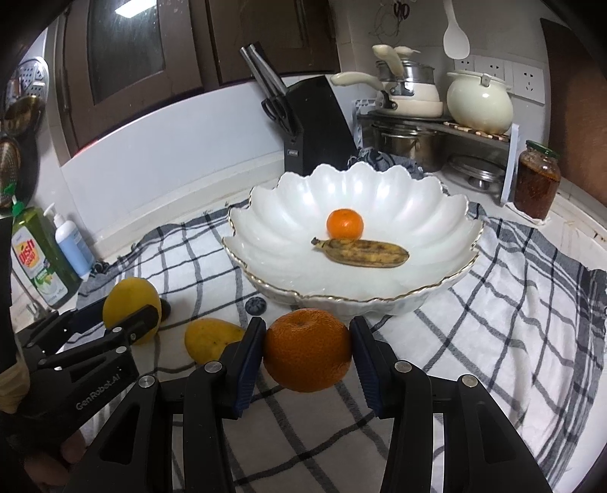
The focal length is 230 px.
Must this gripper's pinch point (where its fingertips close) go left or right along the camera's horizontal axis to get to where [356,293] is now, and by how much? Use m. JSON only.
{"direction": "right", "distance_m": 0.049}

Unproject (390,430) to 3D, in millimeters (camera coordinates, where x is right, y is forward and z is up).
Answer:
(60, 129, -123)

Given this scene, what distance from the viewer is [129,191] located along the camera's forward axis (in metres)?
0.384

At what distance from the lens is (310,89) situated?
14.37 inches

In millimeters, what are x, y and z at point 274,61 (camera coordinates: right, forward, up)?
(-84, 440, 518)

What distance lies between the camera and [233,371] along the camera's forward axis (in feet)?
0.240

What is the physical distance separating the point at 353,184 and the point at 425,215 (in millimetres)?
124

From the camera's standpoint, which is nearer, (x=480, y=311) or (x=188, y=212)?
(x=480, y=311)

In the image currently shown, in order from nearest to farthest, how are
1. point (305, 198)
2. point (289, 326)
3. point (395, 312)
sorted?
point (289, 326)
point (395, 312)
point (305, 198)

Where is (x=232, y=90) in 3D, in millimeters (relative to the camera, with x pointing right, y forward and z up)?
(-161, 390, 371)

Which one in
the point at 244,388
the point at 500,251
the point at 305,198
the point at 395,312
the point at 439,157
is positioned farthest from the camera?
the point at 439,157

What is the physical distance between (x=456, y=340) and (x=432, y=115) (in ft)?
1.583

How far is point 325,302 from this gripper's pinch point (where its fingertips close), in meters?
0.023

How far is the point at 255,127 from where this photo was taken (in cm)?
46.7

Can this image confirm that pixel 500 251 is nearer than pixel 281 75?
Yes

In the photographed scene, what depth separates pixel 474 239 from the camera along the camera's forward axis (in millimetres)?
185

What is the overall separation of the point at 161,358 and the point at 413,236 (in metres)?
0.336

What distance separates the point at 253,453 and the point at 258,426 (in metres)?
0.024

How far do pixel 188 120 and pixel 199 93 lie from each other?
0.082 meters

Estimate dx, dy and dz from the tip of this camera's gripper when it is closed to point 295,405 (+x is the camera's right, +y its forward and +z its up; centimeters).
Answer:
(-1.0, 2.8, -7.6)

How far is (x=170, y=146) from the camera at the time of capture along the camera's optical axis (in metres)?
0.391

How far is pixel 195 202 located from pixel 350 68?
56.9 cm

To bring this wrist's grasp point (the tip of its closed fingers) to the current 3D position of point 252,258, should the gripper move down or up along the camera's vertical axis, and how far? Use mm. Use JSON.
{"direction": "up", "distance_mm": 39}

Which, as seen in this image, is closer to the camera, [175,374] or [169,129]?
[175,374]

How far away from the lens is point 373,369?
0.075 m

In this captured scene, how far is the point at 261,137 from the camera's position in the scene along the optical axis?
0.485 metres

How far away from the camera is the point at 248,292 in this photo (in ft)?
0.856
